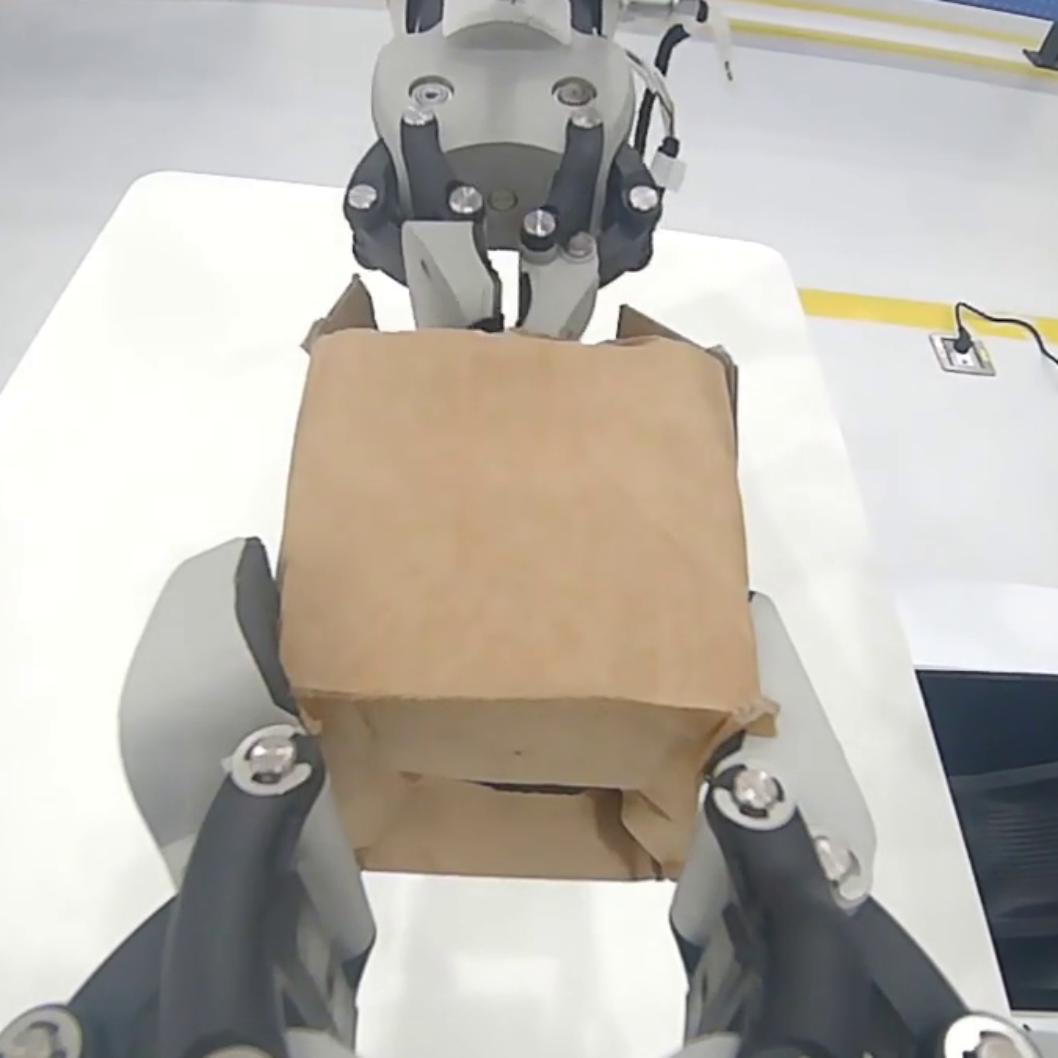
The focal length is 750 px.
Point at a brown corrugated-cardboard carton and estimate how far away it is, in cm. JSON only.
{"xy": [514, 541], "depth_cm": 10.8}
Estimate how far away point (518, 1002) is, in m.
0.325
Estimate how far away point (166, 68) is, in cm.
210.7
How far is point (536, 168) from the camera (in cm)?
19.6
